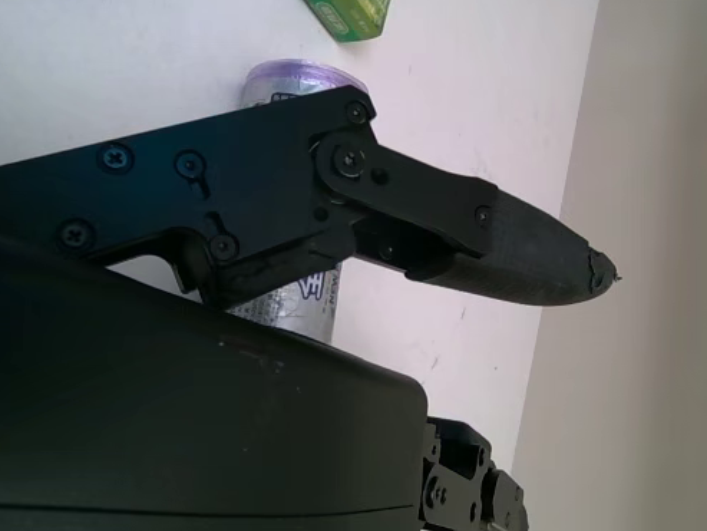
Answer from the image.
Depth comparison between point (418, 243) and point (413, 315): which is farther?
Point (413, 315) is more distant.
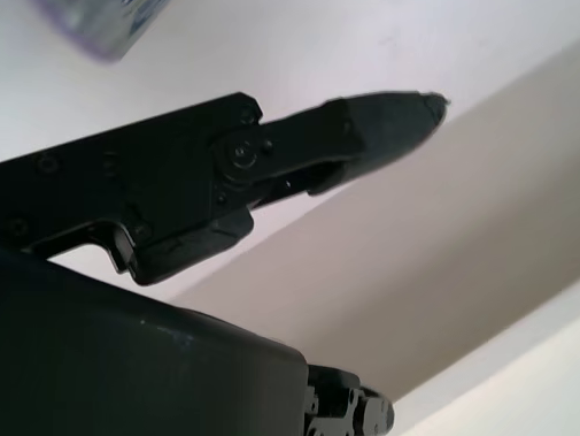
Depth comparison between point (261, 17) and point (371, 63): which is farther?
Point (371, 63) is more distant.
